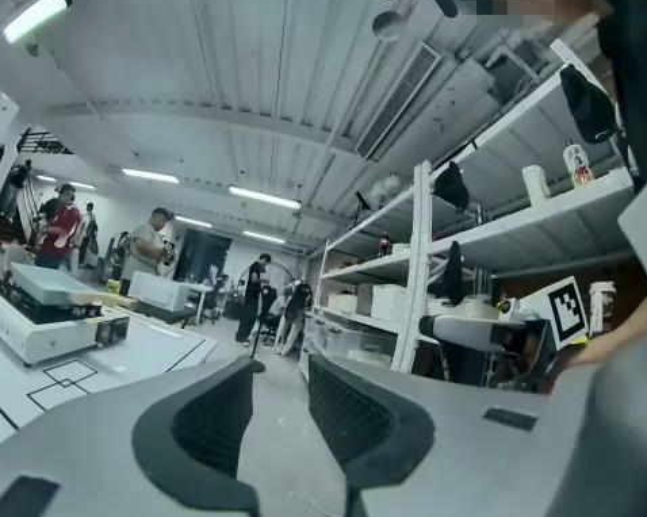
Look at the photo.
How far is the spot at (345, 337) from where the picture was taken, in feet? 5.7
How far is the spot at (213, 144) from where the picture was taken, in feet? 8.1
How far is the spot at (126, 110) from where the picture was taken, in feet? 4.8
